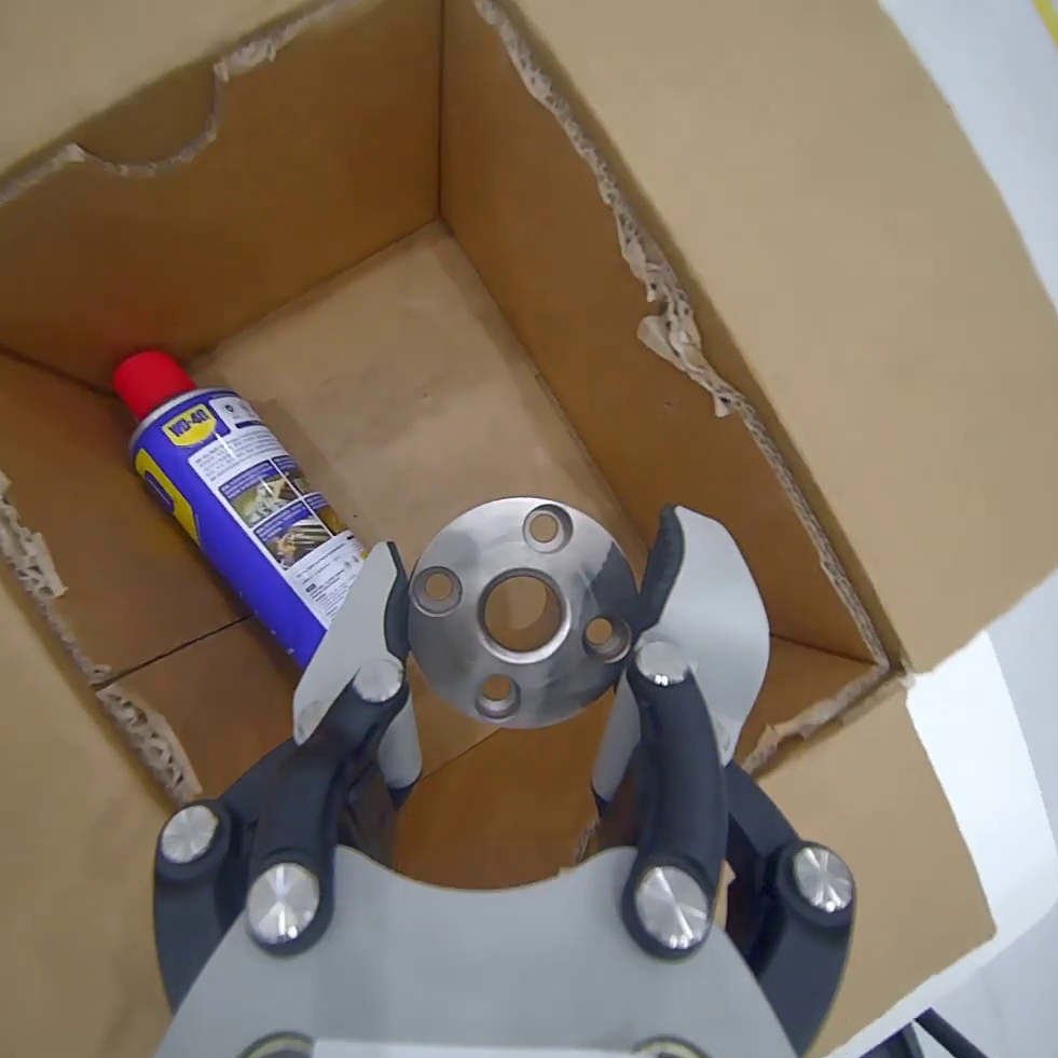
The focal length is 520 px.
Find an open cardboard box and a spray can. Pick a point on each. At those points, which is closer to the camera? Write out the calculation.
Open cardboard box: pixel (584, 216), depth ≈ 18.1 cm
Spray can: pixel (239, 506), depth ≈ 24.1 cm
Compare the depths: 18.1 < 24.1
Closer: open cardboard box
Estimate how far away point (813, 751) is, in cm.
18.0
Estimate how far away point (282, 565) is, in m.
0.244
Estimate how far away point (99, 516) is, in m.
0.209
